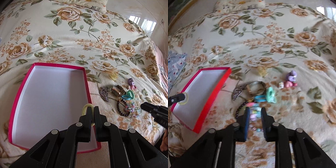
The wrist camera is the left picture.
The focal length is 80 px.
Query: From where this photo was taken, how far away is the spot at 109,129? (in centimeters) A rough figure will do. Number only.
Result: 7
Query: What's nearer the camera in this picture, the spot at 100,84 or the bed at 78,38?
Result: spot at 100,84
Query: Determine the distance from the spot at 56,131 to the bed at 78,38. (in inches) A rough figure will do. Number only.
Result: 22
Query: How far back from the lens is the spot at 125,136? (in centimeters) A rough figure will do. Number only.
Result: 6
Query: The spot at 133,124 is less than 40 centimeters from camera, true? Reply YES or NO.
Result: YES
